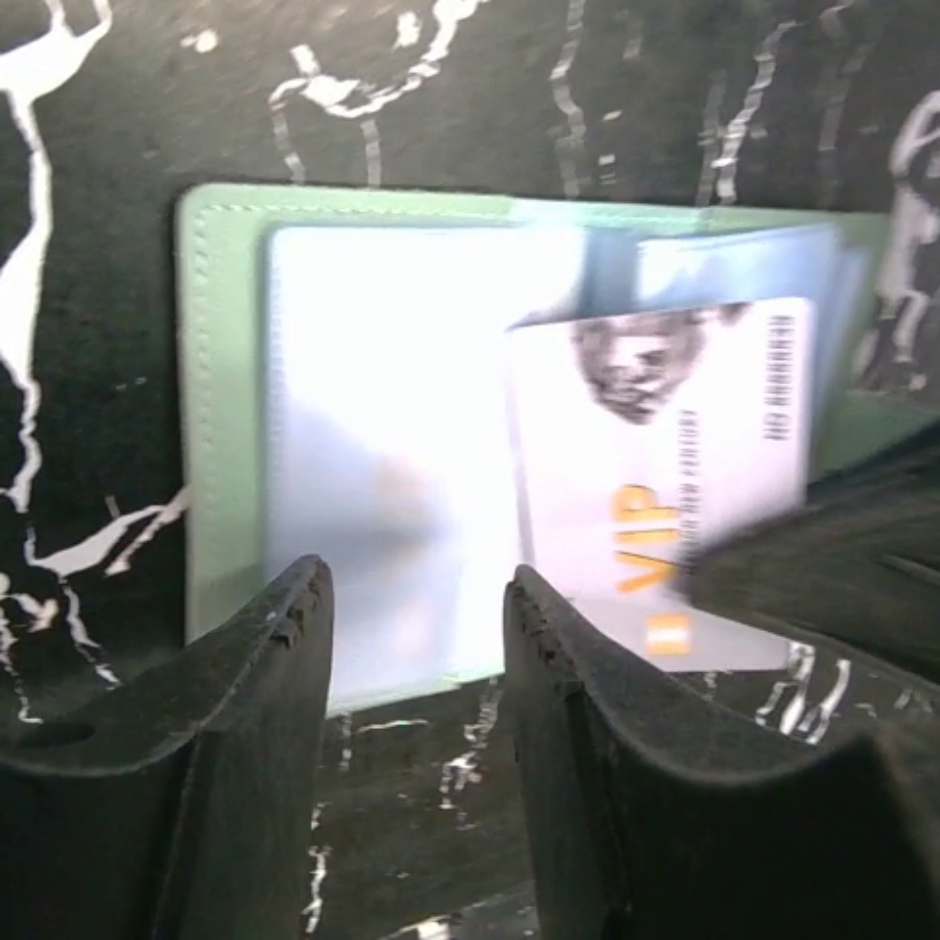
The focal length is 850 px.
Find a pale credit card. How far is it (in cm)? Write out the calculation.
Location: (658, 396)
Opposite edges: (519, 491), (805, 482)
Apparent span = sqrt((805 - 519)**2 + (491 - 482)**2) = 286 px
Actual span ~ 5.6 cm
Distance = focal length * actual span / apparent span = 850 * 5.6 / 286 = 16.6 cm
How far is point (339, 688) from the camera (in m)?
0.179
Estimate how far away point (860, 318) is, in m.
0.206
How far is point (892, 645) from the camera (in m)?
0.167
